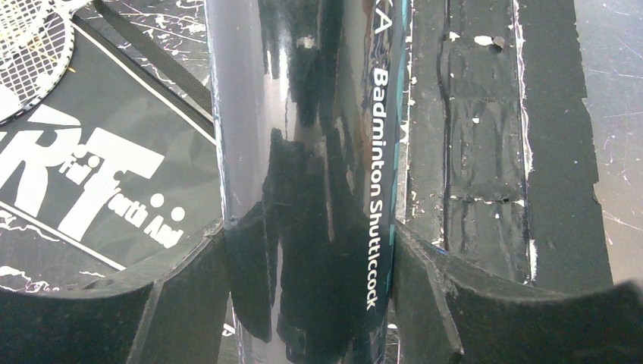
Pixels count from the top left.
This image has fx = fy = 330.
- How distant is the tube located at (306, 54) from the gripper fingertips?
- From the fingertips, the distance to the tube located at (306, 54) comes to 8.1 centimeters.
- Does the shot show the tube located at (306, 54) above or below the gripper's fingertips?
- In the shot, the tube located at (306, 54) is above the gripper's fingertips.
